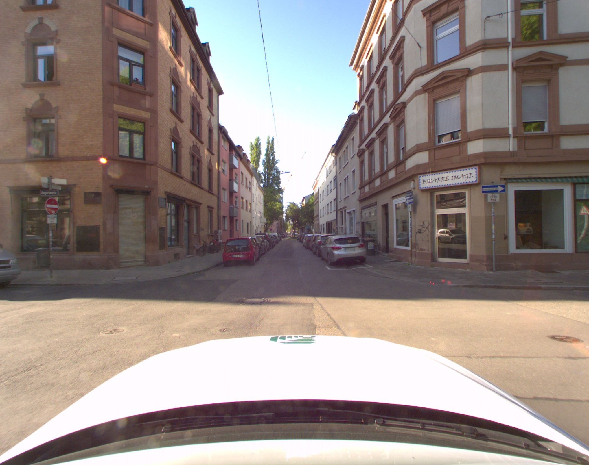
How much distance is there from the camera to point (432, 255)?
11.9m

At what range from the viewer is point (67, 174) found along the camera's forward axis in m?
11.9

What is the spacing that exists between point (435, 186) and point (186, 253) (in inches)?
539

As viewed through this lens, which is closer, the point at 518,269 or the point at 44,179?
the point at 518,269

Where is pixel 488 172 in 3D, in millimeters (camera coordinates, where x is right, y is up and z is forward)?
(7140, 2178, 10464)

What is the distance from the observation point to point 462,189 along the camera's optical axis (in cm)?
1122

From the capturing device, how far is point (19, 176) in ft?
39.6

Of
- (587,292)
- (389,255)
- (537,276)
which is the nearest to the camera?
(587,292)

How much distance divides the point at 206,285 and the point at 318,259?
9607 millimetres

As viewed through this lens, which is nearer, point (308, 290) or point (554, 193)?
point (308, 290)

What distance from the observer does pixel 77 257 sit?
11.8m

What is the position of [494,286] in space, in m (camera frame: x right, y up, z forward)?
(5.70, -1.53, 8.14)

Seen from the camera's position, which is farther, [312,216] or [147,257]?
[312,216]

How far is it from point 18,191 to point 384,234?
18290mm

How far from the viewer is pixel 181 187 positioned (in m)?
16.2

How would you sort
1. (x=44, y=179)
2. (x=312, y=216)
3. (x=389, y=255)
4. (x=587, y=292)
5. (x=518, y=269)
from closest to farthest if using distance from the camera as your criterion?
(x=587, y=292) → (x=518, y=269) → (x=44, y=179) → (x=389, y=255) → (x=312, y=216)

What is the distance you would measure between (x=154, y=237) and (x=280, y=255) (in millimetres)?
9004

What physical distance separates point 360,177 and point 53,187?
1862 centimetres

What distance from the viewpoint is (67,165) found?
38.9 feet

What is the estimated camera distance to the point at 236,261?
1419 cm

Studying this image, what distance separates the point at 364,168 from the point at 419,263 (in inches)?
414

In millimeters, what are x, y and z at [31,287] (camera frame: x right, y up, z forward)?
(-8627, -1774, 9060)

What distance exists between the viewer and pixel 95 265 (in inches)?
461
